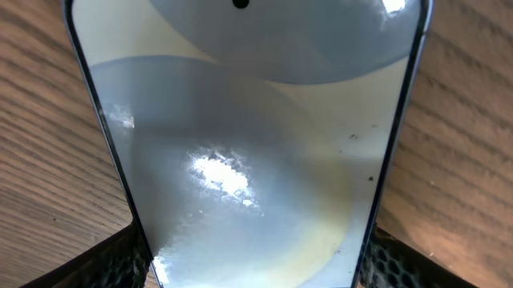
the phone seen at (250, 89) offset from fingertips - Left by 1 millimeter, up by 56 millimeters and back by 6 millimeters
